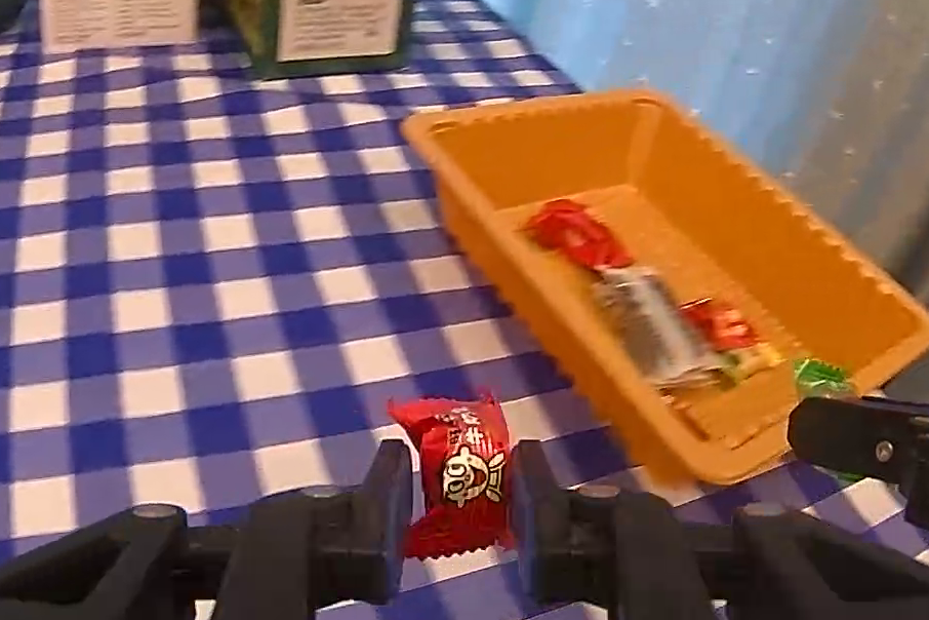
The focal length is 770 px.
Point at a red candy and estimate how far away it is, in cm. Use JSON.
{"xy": [460, 476], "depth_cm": 14.2}
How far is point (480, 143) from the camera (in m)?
0.460
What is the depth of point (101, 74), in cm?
53.0
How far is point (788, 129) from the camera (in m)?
1.153
